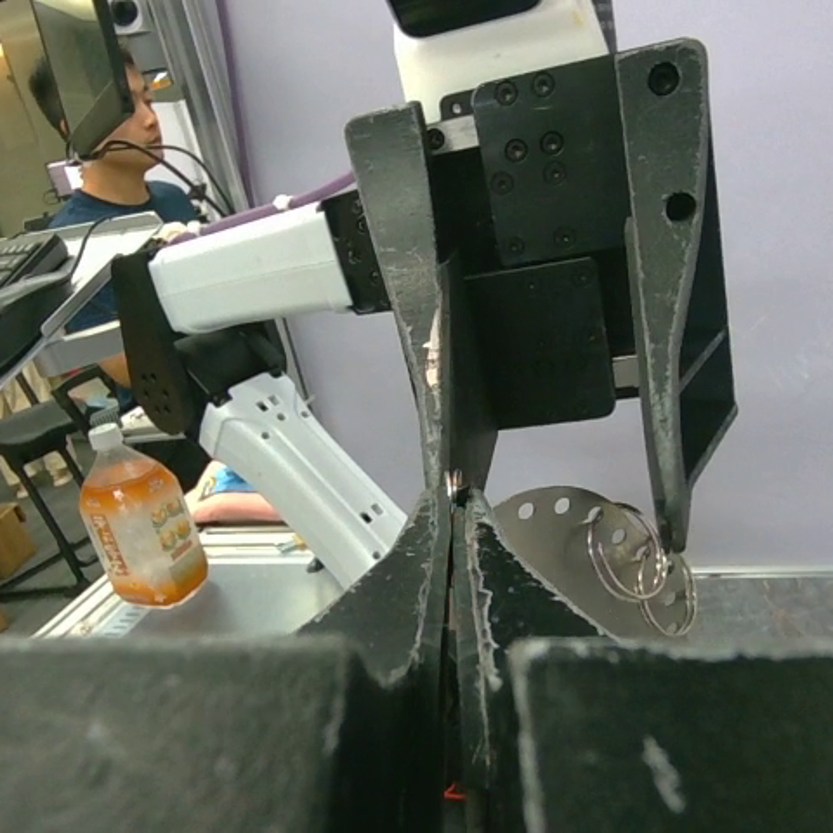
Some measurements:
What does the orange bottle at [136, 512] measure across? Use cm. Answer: 10.2 cm
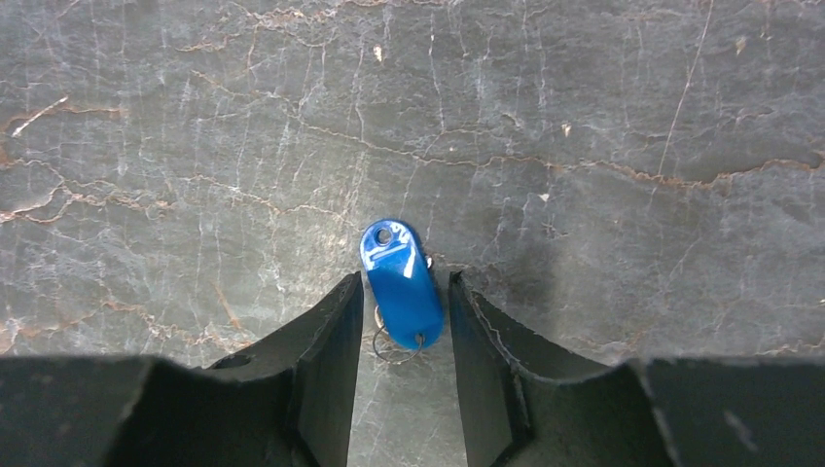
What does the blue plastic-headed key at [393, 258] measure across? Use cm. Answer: 2.1 cm
